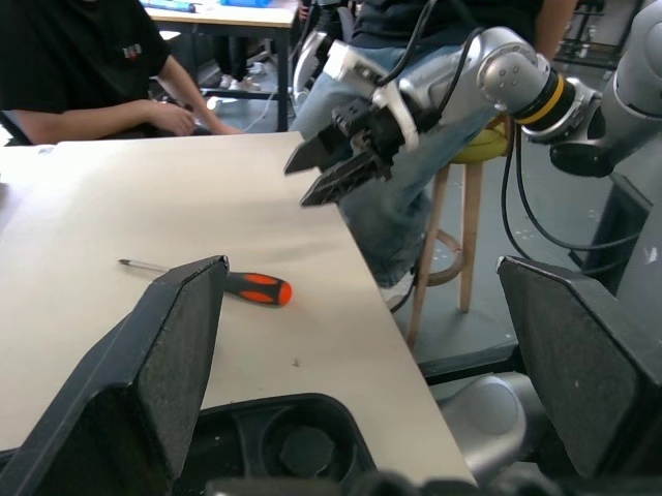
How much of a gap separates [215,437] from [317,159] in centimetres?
26.7

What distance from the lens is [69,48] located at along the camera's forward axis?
0.85 metres

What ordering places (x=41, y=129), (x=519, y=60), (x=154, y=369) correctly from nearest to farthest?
(x=154, y=369) < (x=519, y=60) < (x=41, y=129)

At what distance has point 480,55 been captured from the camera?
1.144ft

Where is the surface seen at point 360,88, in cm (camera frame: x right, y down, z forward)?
(2.6, -14.6, 37.2)

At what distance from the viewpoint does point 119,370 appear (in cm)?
6.0

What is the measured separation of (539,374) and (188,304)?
0.07 m

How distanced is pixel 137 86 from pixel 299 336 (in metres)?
0.88

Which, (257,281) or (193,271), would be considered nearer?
(193,271)

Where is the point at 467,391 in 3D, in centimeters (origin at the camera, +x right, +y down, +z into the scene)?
(15.6, 16.6, 47.0)

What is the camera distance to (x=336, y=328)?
0.35 m

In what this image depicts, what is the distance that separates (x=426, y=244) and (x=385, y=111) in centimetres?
73.6

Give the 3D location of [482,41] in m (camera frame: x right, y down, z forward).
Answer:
(0.130, -0.178, 0.349)

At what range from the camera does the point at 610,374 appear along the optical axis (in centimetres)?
6.5

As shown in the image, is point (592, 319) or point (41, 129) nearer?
point (592, 319)

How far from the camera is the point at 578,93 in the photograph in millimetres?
377

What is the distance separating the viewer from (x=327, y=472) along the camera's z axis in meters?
0.24

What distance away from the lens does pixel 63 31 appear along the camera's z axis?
0.83 m

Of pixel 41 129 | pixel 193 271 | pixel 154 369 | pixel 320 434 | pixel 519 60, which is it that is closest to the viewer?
pixel 154 369

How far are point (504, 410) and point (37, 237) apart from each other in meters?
0.52

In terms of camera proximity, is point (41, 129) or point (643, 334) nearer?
point (643, 334)

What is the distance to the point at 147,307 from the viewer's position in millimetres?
72

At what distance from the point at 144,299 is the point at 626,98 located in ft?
1.36
